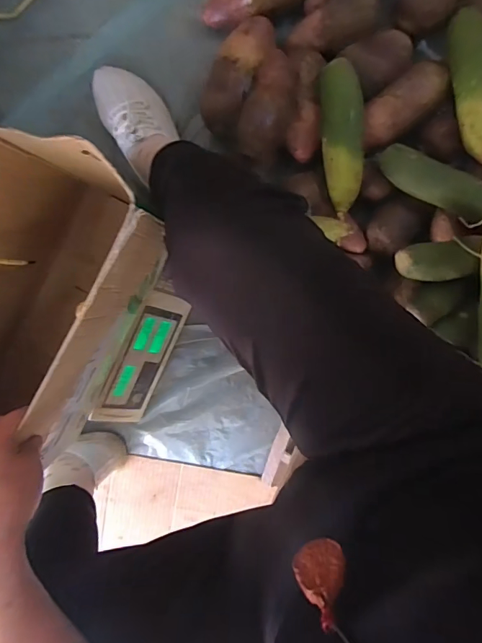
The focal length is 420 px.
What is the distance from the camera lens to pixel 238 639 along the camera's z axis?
385 mm

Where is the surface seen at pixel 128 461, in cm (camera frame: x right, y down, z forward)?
(-20.3, 25.3, 75.4)

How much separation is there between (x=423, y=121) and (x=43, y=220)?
1.753 feet

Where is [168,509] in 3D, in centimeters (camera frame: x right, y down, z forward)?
(-13.0, 33.9, 75.4)

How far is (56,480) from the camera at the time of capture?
59.8 centimetres

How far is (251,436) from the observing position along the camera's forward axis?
0.755m

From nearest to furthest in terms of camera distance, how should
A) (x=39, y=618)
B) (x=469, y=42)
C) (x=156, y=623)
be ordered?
(x=39, y=618), (x=156, y=623), (x=469, y=42)

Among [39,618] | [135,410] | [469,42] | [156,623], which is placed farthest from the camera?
[135,410]

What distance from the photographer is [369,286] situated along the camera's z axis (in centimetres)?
36.9

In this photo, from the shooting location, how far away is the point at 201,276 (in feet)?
1.084

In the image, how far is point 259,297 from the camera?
35.4 cm

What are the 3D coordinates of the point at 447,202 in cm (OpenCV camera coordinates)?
(28.9, -16.6, 59.0)

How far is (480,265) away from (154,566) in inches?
21.61

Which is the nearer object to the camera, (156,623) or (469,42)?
(156,623)

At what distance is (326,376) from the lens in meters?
0.374

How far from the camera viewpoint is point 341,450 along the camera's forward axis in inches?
14.54

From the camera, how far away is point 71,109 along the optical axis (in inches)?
24.32

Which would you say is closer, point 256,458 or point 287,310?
point 287,310

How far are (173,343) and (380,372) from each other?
40.4 cm

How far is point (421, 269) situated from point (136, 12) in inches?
21.83

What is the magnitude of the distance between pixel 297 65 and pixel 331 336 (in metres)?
0.412

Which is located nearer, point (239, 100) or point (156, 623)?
point (156, 623)

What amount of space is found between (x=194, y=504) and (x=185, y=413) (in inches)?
6.68
